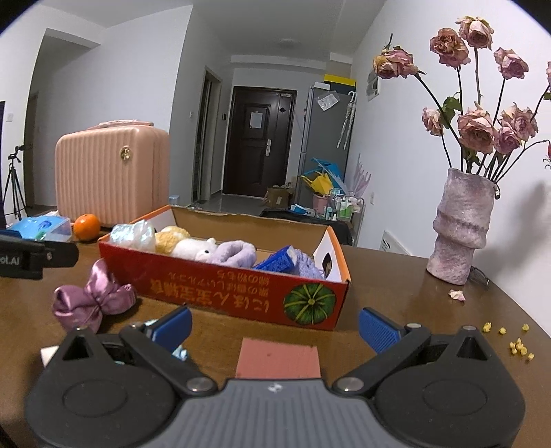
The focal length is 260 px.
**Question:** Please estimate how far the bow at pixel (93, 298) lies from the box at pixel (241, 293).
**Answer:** Just about 174 mm.

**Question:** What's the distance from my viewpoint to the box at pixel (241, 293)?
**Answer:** Close to 285 mm.

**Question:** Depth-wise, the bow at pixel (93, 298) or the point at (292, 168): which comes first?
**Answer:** It looks like the bow at pixel (93, 298) is nearer.

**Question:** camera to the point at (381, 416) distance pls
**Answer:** The depth is 43 mm.

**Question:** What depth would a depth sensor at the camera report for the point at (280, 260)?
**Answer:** 322 mm, roughly.

